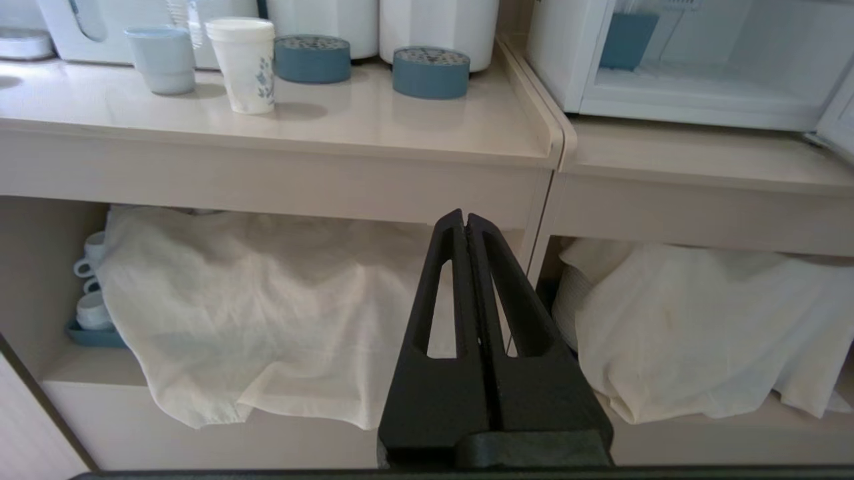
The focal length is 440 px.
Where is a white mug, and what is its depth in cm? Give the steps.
Location: (93, 315)
Edges: (85, 295), (98, 329)
Size in the image = √((98 − 85)² + (329 − 295)²) = 36 px
Physical size ≈ 7.0 cm
Depth = focal length × physical size ÷ size in the image = 440 × 7.0 ÷ 36 = 85.6 cm
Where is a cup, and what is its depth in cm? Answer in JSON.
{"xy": [161, 45], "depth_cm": 55.3}
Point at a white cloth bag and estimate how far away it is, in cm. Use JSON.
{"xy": [259, 301], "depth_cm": 76.5}
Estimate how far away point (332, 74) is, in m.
0.680
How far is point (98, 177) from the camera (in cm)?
52.9
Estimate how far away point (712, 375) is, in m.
0.789
